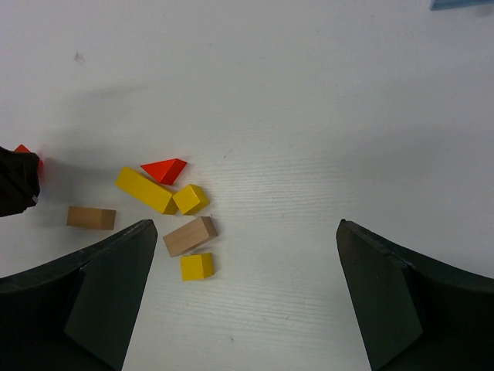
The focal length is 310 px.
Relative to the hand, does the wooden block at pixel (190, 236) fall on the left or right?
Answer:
left
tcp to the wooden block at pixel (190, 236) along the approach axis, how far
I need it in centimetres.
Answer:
8.5
